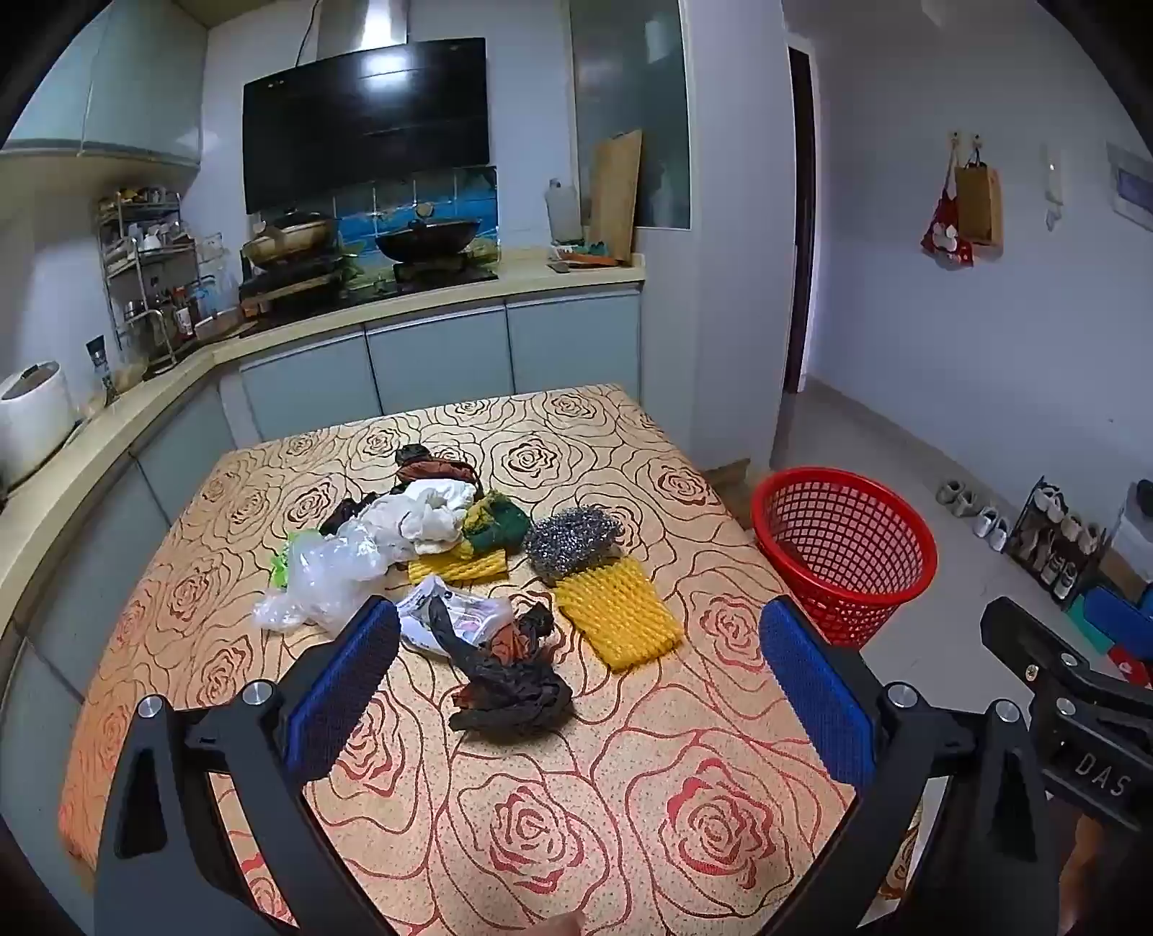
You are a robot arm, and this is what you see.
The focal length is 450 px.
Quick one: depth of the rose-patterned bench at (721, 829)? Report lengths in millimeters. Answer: Maybe 170 millimeters.
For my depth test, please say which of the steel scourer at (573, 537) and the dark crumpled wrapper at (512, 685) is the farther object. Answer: I'd go with the steel scourer.
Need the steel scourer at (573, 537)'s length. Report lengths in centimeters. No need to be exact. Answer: About 7 centimeters.
